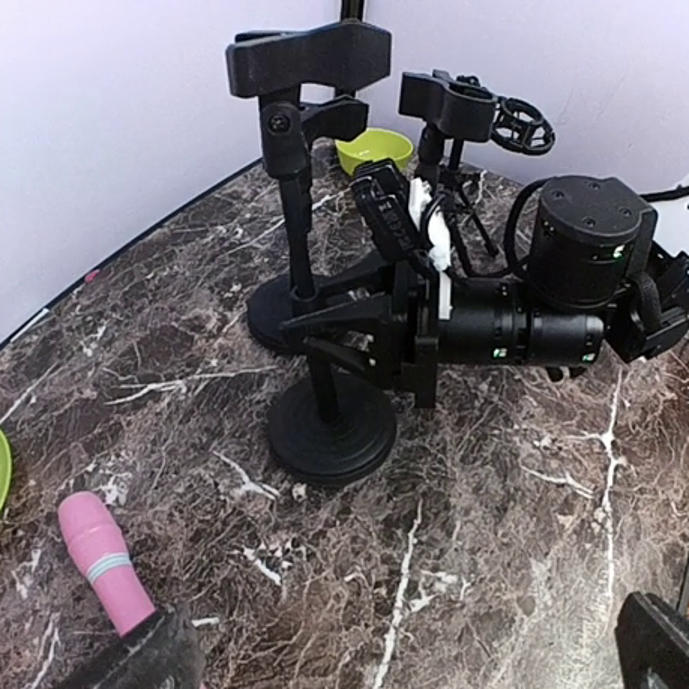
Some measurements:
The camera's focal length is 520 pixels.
If I'm looking through this camera, how far away is the pink microphone? A rough figure will do.
0.31 m
Looking at the image, is the pink microphone situated on the gripper's left or right?
left
